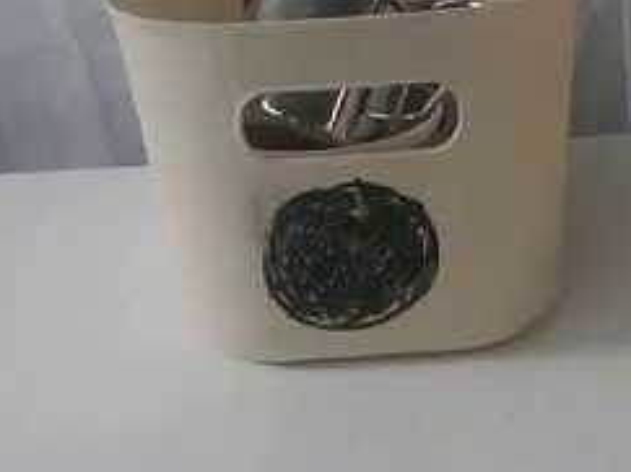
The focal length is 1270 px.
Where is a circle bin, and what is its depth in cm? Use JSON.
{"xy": [346, 252], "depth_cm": 48.2}
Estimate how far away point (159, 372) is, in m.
0.532
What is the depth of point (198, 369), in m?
0.532
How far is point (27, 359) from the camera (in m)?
0.549
